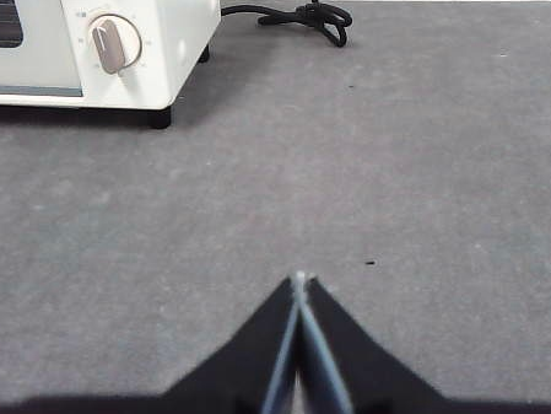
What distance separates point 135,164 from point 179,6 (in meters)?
0.127

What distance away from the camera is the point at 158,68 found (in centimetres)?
39.8

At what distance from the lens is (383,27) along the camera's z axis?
654mm

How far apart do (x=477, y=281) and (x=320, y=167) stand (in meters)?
0.144

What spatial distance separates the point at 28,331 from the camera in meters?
0.282

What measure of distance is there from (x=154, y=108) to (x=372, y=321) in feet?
0.769

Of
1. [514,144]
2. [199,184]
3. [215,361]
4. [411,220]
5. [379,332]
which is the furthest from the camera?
[514,144]

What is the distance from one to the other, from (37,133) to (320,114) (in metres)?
0.227

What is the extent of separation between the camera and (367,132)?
443 millimetres

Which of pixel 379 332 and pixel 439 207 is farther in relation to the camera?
pixel 439 207

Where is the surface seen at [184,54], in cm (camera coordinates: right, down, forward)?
(-7.3, -12.2, 44.4)

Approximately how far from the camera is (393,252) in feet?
1.064

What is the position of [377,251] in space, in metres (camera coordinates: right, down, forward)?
(0.060, 0.026, 0.325)

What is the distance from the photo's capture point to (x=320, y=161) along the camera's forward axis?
407 mm

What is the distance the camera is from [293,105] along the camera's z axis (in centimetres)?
48.5

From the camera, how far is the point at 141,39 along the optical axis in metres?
0.385

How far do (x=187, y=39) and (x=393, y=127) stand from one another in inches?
7.21

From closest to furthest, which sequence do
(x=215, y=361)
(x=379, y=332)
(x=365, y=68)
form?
(x=215, y=361) < (x=379, y=332) < (x=365, y=68)

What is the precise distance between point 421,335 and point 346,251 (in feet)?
0.232

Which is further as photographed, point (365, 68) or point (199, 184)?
point (365, 68)

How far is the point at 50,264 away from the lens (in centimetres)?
32.0

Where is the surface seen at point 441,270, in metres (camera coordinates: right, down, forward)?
(0.094, 0.036, 0.311)

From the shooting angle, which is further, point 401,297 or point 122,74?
point 122,74
